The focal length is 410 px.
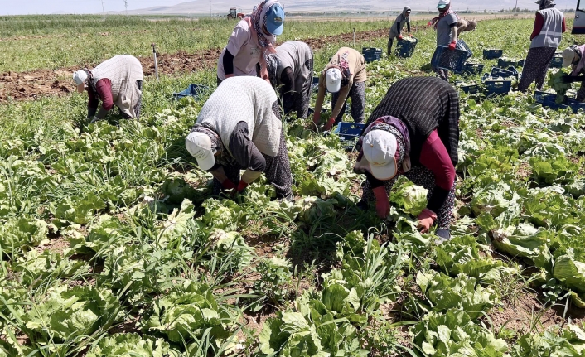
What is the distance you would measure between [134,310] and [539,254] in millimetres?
2514

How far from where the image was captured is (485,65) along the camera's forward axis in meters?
9.59

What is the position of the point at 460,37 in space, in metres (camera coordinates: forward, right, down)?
(15.32, 6.31, -5.29)

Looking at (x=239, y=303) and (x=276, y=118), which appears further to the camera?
(x=276, y=118)

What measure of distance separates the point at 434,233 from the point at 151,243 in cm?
193

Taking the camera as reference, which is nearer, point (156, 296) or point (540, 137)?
point (156, 296)

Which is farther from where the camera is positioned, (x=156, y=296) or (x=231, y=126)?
(x=231, y=126)

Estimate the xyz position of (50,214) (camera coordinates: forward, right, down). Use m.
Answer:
(3.41, -2.03, 0.30)

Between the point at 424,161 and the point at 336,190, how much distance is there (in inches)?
40.5

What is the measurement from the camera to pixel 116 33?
20.9 meters

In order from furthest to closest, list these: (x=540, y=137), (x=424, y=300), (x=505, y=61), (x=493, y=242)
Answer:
(x=505, y=61) → (x=540, y=137) → (x=493, y=242) → (x=424, y=300)

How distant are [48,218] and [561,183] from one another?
446cm

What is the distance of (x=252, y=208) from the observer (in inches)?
127

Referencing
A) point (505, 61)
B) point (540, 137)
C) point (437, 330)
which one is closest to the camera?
point (437, 330)

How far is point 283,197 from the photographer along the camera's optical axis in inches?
139

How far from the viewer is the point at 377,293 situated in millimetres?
2389

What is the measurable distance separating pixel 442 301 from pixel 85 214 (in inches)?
105

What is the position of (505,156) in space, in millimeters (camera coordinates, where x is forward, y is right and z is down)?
(3982, 2084, -210)

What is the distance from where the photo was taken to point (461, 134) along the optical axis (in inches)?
182

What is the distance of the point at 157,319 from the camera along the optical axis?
209 cm

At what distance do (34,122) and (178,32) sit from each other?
15354 millimetres

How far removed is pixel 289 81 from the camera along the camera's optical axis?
16.0 feet

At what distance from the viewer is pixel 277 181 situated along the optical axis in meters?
3.50
